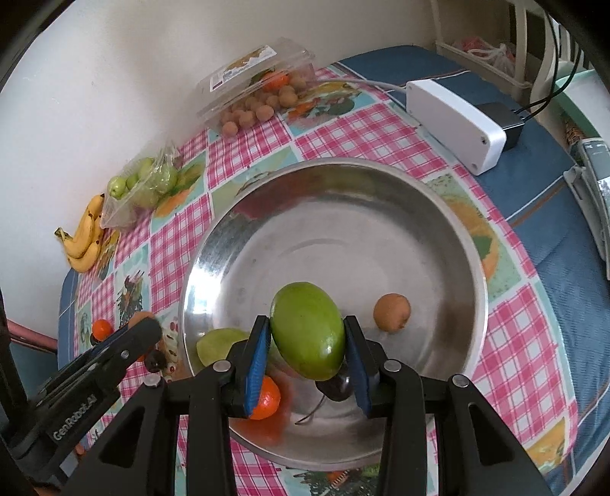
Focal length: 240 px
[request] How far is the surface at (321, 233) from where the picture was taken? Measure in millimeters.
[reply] Around 197 mm.
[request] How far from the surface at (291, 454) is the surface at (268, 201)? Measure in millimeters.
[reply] Just about 206 mm.
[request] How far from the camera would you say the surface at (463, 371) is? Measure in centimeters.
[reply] Around 9.8 cm.
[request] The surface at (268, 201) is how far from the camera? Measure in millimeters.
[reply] Estimated at 207 mm.
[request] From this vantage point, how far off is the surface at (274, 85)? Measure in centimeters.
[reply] Maybe 23.8 cm.
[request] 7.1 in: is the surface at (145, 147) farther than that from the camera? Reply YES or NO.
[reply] YES
